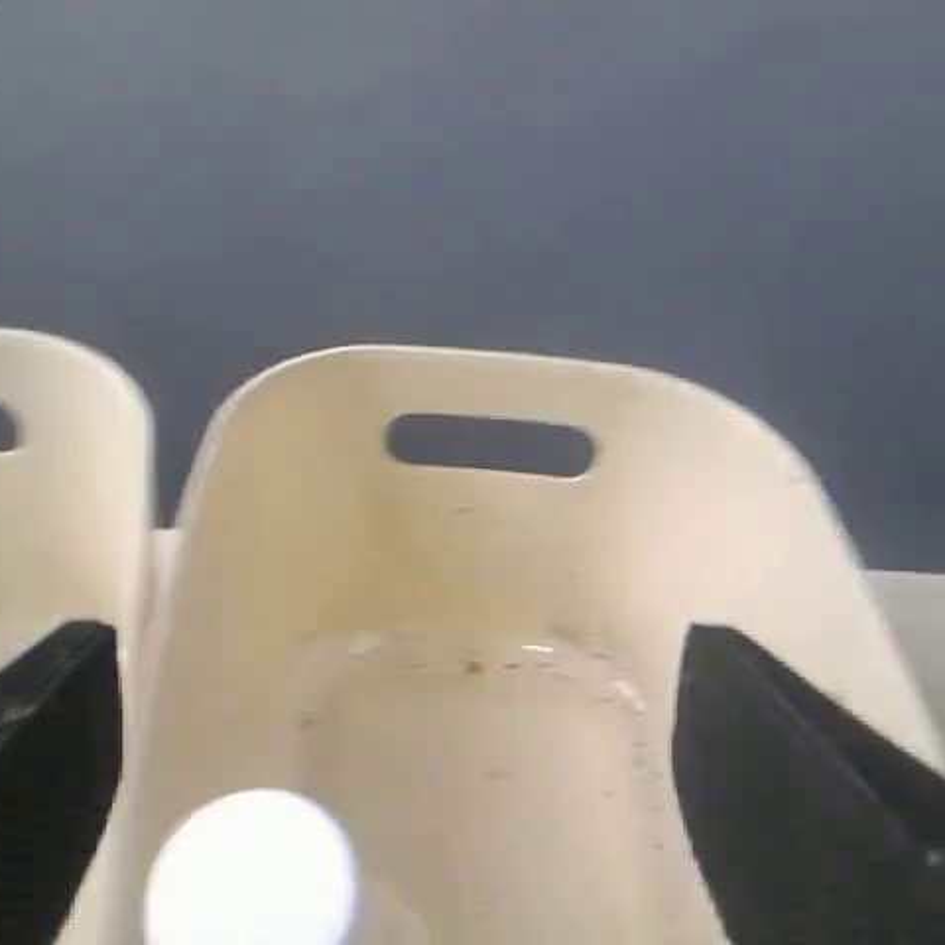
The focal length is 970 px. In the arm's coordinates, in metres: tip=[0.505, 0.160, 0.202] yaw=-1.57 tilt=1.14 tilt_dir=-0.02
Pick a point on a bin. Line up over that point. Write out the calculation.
Bin: at (491, 532)
Where the gripper would land: (373, 910)
Error right in the image ≈ 0.045 m
Error up in the image ≈ 0.168 m
Image right, in the arm's axes = (cos(yaw), sin(yaw)) = (cos(-1.57), sin(-1.57)) = (0.001, -1.000)
Image up, in the arm's axes = (-sin(yaw), cos(yaw)) = (1.000, 0.001)
Move = error right × image right + error up × image up = 0.045 × (0.001, -1.000) + 0.168 × (1.000, 0.001) = (0.168, -0.045) m
Goal = tip + move = (0.505, 0.160) + (0.168, -0.045) = (0.673, 0.115) m
Length of the move = √(0.168² + (-0.045)²) = 0.174 m
Lined up to begin with (within 0.02 m)? 0.174 ≥ 0.02, so no
